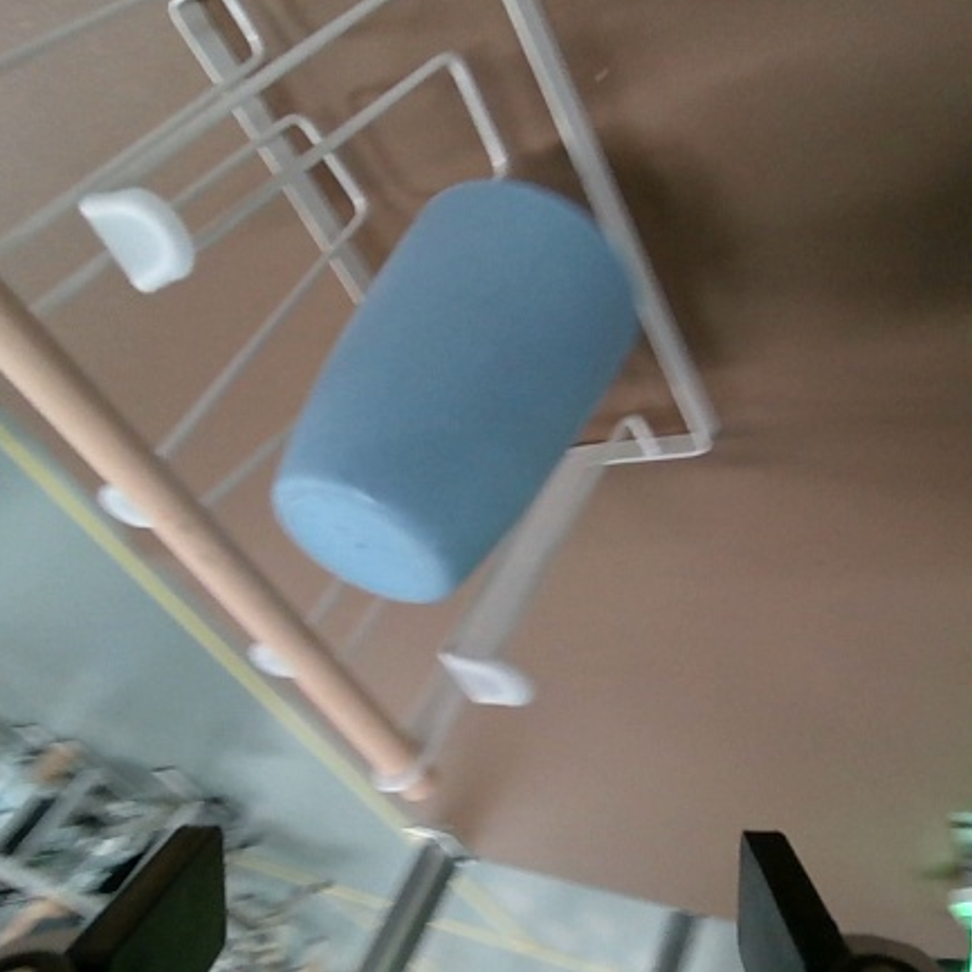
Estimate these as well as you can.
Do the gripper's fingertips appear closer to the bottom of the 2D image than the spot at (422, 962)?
No.
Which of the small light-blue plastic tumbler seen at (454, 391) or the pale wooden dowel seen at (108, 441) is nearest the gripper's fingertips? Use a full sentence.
Out of the small light-blue plastic tumbler seen at (454, 391) and the pale wooden dowel seen at (108, 441), the TCP is closer to the small light-blue plastic tumbler.
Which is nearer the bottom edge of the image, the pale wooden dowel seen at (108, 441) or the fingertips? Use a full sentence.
The fingertips are closer to the bottom edge than the pale wooden dowel seen at (108, 441).
